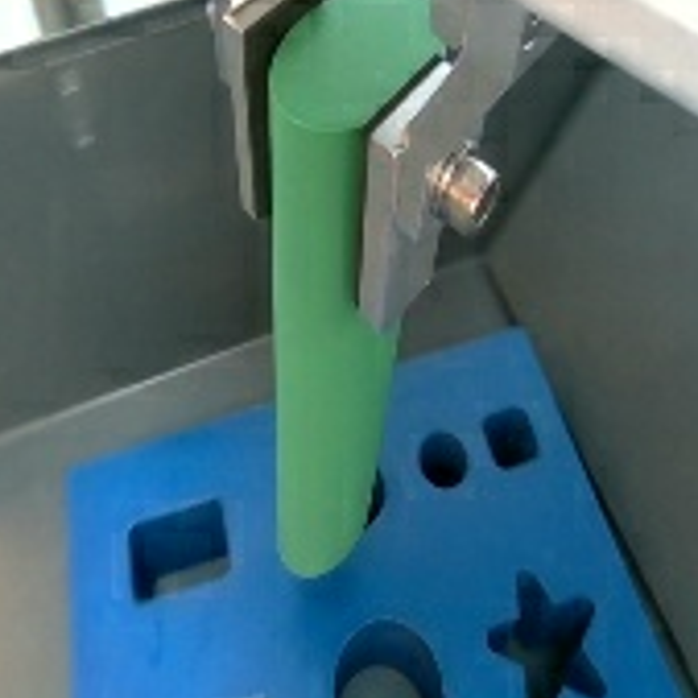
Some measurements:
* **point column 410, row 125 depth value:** 112mm
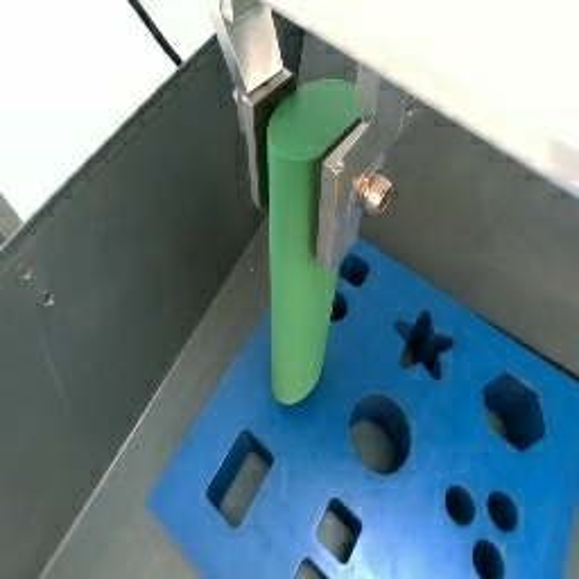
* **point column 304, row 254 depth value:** 140mm
